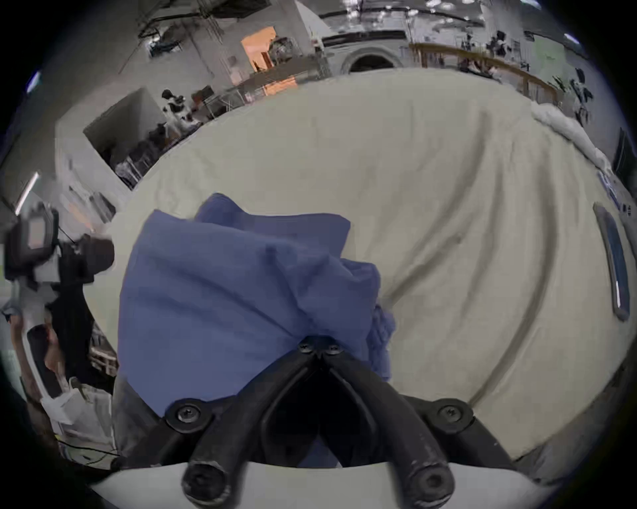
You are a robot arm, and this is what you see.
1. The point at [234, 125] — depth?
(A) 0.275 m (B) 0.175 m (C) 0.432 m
C
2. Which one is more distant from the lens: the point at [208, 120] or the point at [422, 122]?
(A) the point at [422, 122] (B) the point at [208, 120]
B
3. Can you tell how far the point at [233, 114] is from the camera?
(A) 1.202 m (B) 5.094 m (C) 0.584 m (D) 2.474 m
C
